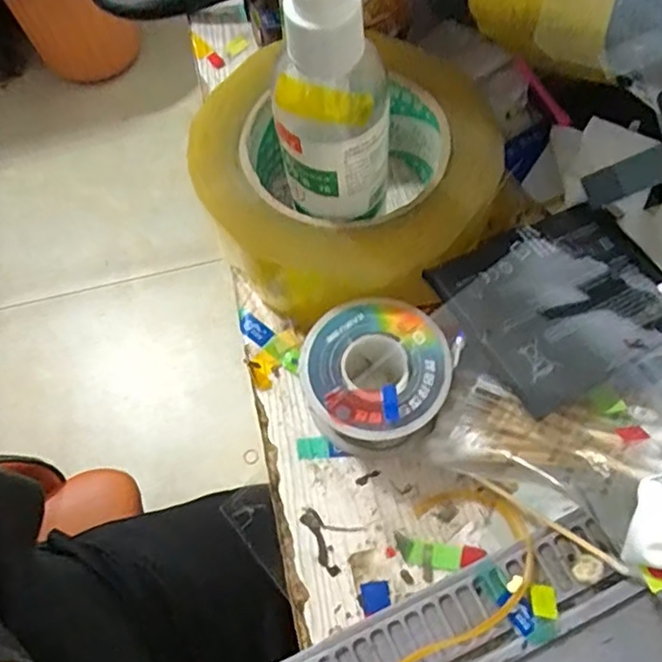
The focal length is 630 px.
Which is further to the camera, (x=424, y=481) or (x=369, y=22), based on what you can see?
(x=369, y=22)

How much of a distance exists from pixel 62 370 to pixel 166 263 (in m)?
0.27

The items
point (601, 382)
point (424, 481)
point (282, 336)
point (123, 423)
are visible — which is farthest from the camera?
point (123, 423)

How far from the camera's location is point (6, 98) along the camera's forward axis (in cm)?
142.6

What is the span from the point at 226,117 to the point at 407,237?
9.4 centimetres

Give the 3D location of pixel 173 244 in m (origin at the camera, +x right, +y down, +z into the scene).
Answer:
(-0.297, -0.164, 1.187)

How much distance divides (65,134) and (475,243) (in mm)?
1341

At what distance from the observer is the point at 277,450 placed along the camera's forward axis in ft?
0.81

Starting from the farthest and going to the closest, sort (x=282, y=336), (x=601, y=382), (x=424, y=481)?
(x=282, y=336) > (x=424, y=481) > (x=601, y=382)

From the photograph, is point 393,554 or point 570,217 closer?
point 393,554

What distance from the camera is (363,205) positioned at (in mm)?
238

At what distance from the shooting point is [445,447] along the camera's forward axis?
0.23 metres

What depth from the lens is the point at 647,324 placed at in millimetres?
230

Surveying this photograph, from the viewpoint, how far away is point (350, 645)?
0.21m

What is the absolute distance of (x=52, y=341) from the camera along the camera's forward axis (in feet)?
3.60

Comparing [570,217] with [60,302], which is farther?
[60,302]

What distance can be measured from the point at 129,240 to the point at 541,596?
3.645 ft

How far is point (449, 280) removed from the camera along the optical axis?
227 mm

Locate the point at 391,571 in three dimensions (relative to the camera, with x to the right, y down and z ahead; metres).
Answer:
(0.022, 0.087, 0.228)

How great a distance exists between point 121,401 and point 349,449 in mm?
911

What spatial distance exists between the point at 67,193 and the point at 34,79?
0.37 meters

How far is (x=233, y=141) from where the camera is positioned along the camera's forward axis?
0.26 meters

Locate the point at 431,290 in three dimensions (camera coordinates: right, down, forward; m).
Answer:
(0.037, -0.015, 0.233)
